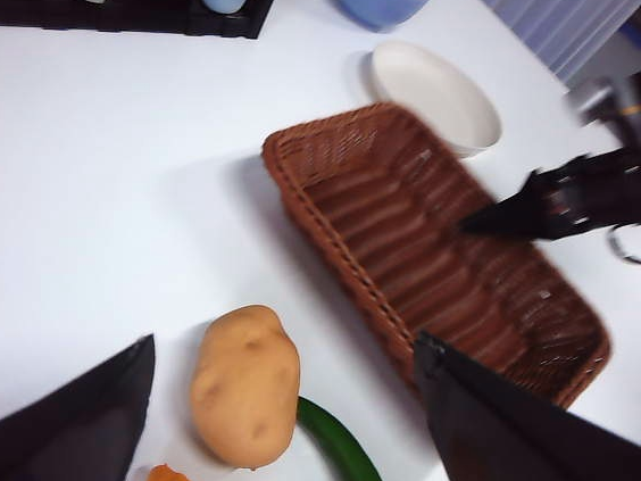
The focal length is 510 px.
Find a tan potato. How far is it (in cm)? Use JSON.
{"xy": [246, 382], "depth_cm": 28.9}
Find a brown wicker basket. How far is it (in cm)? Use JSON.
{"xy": [380, 195], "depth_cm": 51.0}
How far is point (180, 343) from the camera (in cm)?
35.9
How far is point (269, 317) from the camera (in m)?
0.323
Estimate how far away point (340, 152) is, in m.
0.489
